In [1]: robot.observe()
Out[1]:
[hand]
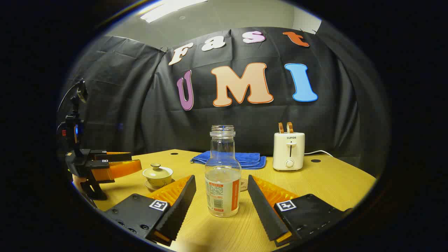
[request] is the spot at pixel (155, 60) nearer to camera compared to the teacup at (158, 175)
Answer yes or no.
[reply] No.
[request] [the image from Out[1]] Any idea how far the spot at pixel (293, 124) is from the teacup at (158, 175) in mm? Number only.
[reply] 659
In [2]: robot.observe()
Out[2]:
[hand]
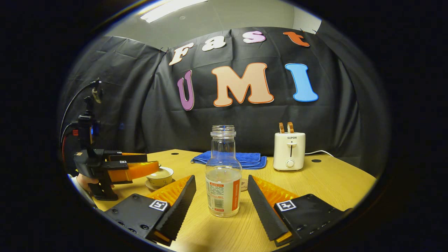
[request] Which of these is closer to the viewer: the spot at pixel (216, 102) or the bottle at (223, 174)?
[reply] bottle at (223, 174)
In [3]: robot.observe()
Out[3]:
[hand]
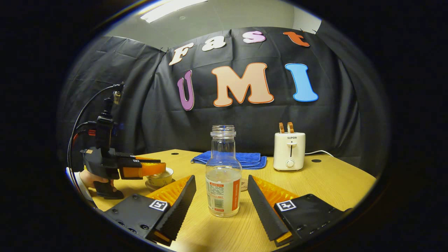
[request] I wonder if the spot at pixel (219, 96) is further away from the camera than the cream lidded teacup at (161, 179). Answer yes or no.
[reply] Yes.
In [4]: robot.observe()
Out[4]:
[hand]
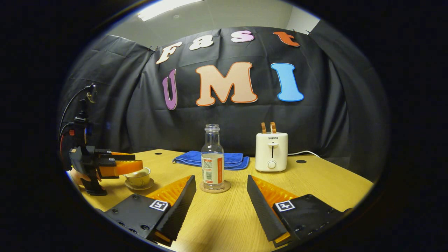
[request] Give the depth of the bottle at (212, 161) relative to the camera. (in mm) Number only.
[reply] 257
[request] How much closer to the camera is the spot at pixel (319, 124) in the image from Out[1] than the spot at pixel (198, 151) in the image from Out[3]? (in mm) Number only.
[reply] 326
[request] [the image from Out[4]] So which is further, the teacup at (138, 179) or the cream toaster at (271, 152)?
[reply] cream toaster
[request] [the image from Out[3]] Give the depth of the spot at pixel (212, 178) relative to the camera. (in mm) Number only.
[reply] 138
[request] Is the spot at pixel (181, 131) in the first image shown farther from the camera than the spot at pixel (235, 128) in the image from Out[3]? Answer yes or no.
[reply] Yes.
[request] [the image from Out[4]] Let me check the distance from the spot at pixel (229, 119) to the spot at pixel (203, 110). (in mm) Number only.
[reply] 177
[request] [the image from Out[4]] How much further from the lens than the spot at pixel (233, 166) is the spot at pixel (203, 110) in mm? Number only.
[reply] 238
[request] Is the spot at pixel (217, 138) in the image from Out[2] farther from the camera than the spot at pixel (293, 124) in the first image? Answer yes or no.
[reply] No.
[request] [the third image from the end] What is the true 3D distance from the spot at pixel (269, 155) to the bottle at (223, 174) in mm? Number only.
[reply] 542
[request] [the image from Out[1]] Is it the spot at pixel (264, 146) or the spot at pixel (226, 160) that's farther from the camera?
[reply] spot at pixel (264, 146)
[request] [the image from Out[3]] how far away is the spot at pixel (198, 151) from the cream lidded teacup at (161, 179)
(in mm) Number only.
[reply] 577
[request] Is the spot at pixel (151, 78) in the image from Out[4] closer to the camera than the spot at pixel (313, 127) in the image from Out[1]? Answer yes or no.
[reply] No.
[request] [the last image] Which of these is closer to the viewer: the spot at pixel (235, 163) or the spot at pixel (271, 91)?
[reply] spot at pixel (235, 163)
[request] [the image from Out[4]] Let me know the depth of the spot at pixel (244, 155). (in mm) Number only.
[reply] 634
